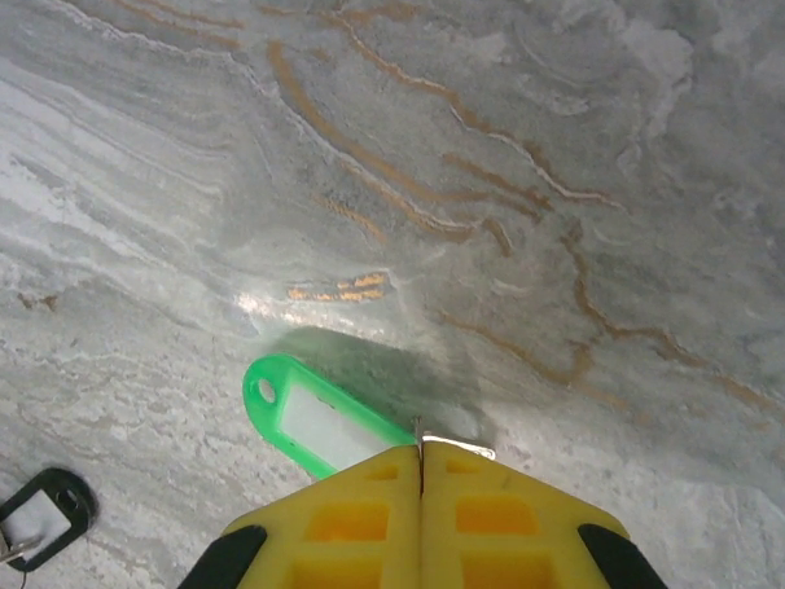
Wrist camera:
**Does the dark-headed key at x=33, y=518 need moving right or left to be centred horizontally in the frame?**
right

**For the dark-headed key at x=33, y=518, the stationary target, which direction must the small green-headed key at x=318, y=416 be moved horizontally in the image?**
left

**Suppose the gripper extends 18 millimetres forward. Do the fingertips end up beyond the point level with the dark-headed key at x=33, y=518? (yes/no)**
No.

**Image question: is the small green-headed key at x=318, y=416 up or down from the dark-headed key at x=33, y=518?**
up

